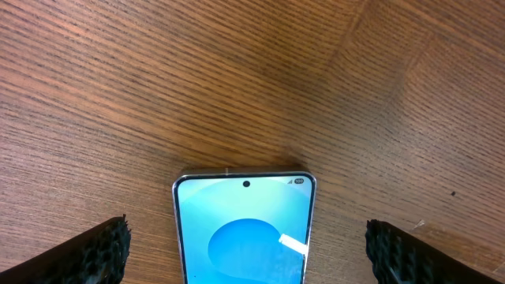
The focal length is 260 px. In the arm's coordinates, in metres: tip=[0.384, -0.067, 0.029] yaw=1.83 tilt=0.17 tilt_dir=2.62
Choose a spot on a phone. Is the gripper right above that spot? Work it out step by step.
Phone: pixel (242, 207)
Where the gripper would land: (243, 191)
Gap right in the picture ≈ 0.001 m
Gap up in the picture ≈ -0.009 m
Picture right, in the arm's axes = (cos(yaw), sin(yaw)) = (cos(1.83), sin(1.83)) = (-0.256, 0.967)
Picture up, in the arm's axes = (-sin(yaw), cos(yaw)) = (-0.967, -0.256)
Move = gap right × picture right + gap up × picture up = 0.001 × (-0.256, 0.967) + (-0.009) × (-0.967, -0.256) = (0.008, 0.003) m
Target = tip + move = (0.384, -0.067) + (0.008, 0.003) = (0.392, -0.064) m
Length of the move = √(0.008² + 0.003²) = 0.009 m
Lined up (within 0.02 m)? 0.009 < 0.02, so yes
